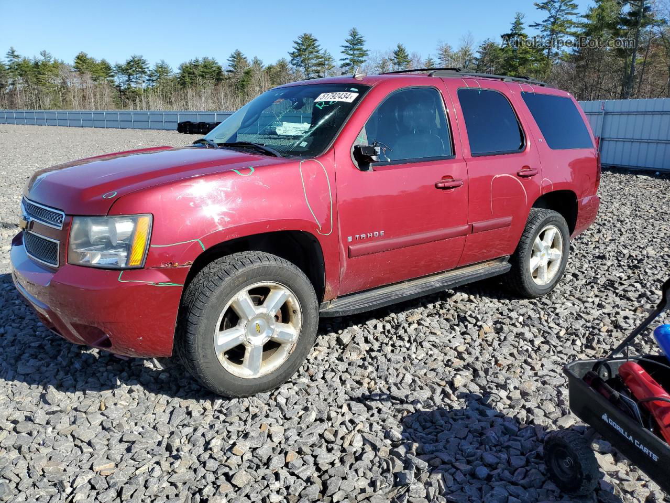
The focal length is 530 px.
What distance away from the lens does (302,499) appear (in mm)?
2418

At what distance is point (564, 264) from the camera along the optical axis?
5116 millimetres

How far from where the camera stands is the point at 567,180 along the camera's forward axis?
4.86 meters

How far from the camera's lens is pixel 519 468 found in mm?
2649

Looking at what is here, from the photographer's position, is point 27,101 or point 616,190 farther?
point 27,101

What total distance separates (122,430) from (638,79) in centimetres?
5241

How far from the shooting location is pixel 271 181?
10.0 ft

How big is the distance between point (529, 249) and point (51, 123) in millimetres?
48008

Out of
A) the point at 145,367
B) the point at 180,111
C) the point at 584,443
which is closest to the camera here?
the point at 584,443

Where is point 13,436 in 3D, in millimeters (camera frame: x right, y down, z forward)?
(-1689, 973, 2809)

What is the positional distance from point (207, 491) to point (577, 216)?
4.21m

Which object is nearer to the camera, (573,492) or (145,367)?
(573,492)

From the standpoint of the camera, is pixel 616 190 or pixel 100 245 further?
pixel 616 190

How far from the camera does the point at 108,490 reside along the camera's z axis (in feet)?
8.01

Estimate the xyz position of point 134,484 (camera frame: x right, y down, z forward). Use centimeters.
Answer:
(-93, 108, 247)

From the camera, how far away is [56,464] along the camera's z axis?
2.61m

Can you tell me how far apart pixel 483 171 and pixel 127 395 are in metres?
2.95

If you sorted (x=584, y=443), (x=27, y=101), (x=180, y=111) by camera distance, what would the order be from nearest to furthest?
(x=584, y=443) < (x=180, y=111) < (x=27, y=101)

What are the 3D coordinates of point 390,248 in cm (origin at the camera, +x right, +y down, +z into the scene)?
(38, -2, 365)

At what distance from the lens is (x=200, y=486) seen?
97.5 inches

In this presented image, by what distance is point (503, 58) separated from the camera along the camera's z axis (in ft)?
176

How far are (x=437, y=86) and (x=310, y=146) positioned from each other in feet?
4.11

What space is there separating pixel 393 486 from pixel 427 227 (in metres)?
1.87
